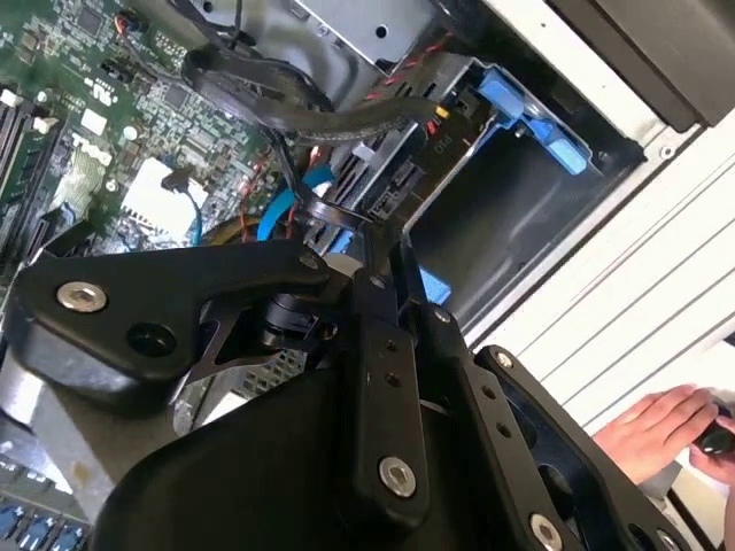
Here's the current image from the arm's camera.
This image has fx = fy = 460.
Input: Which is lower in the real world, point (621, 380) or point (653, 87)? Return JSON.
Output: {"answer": "point (621, 380)"}
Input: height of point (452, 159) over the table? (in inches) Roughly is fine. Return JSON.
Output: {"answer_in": 6}
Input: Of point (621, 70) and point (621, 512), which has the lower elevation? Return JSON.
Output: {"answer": "point (621, 70)"}
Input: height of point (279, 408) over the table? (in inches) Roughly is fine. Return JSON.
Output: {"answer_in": 10}
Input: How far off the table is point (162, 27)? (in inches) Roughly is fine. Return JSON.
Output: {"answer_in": 0}
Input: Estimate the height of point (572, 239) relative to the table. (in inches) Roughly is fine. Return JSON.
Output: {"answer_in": 6}
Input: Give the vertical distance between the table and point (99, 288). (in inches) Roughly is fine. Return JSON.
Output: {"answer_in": 10}
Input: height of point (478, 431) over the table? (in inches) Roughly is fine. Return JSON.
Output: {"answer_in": 10}
